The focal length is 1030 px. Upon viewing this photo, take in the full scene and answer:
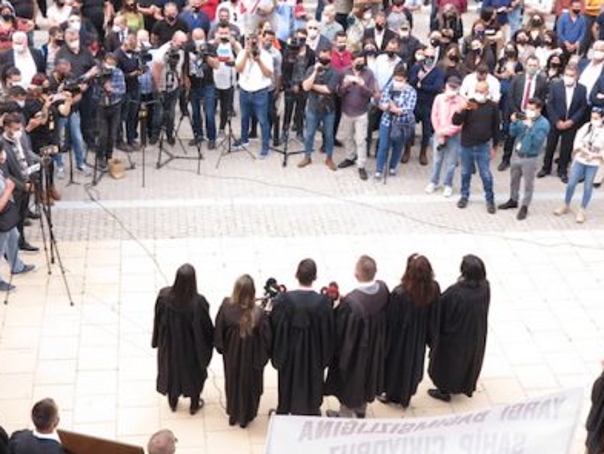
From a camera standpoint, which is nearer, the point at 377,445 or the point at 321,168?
the point at 377,445

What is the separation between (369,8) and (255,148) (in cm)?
435

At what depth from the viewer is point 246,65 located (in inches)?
532

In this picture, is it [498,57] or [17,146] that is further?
[498,57]

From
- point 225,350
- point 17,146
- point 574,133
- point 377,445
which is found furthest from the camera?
point 574,133

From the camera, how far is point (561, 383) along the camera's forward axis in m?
9.99

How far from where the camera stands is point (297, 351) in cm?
859

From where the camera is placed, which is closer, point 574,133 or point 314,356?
point 314,356

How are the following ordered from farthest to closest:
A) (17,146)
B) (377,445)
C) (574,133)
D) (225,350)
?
(574,133)
(17,146)
(225,350)
(377,445)

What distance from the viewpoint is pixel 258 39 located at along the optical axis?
13584mm

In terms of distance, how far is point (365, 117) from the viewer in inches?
534

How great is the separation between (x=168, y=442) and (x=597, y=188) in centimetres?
934

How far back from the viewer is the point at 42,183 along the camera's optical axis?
452 inches

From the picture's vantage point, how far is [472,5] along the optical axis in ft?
70.3

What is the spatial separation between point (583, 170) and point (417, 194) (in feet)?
7.04

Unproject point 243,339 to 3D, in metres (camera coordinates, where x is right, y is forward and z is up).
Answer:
(-0.48, 8.46, -0.91)

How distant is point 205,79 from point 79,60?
1.69m

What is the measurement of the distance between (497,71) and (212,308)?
232 inches

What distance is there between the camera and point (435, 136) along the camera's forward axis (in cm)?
1312

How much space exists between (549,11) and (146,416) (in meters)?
11.2

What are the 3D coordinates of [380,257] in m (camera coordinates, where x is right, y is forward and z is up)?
(0.91, 11.98, -0.36)

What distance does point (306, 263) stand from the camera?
831 centimetres

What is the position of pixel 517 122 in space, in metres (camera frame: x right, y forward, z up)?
(2.65, 12.60, 1.29)
